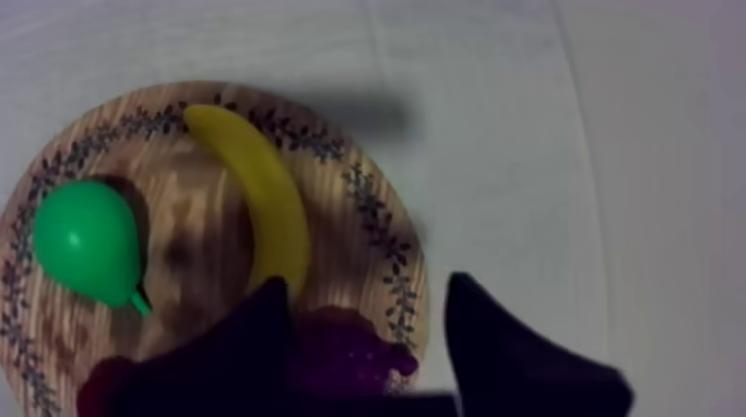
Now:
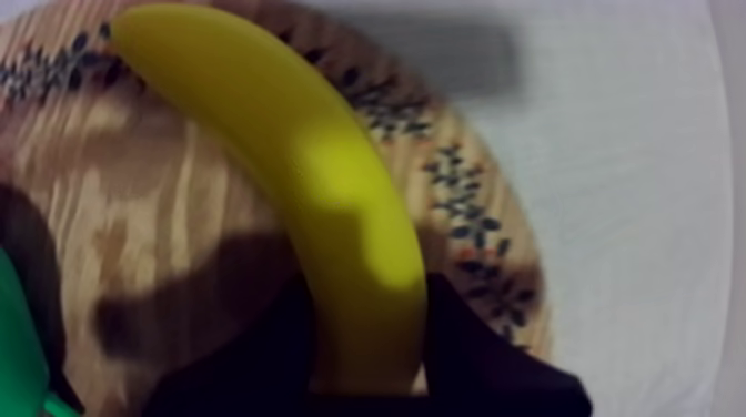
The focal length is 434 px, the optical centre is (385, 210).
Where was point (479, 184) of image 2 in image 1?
[372, 183]
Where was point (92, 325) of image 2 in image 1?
[165, 255]
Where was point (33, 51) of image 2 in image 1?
[142, 111]
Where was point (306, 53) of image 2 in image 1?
[282, 120]
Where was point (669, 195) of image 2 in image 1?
[526, 196]
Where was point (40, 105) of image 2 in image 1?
[146, 139]
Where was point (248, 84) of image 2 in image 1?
[256, 134]
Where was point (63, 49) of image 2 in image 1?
[159, 112]
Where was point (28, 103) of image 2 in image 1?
[139, 137]
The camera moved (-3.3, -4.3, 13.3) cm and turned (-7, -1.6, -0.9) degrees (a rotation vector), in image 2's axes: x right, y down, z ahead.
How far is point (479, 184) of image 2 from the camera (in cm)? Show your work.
Match in image 1: (372, 183)
Lens distortion: small
Corrected for the turn = (372, 183) rotated by (7, 1.6, 0.9) degrees = (385, 129)
Disparity in x = 385 - 479 = -94 px
Pixels from centre = 385 - 385 = 0 px
Depth = (focal length * move right - pixels from centre * move ahead) / disparity = (434 * (-3.3) - 0 * 13.3) / (-94) = (-1432.2 - 0) / (-94) = -1432.2 / (-94) = 15.2 cm
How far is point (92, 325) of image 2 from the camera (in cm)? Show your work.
Match in image 1: (165, 255)
Lens distortion: too large to triangulate
Depth ~ 11.8 cm
